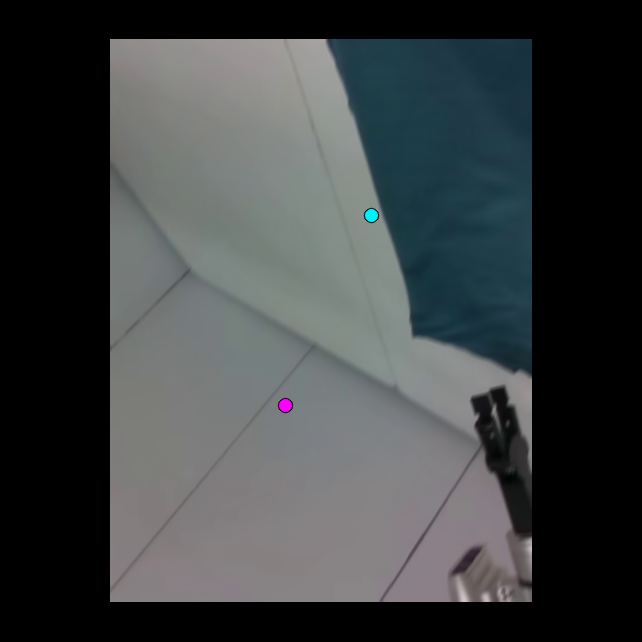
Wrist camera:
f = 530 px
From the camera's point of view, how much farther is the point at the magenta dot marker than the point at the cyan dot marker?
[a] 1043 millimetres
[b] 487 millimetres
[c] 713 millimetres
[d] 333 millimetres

b

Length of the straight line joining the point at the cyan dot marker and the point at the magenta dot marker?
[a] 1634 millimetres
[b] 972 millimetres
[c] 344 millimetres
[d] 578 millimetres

d

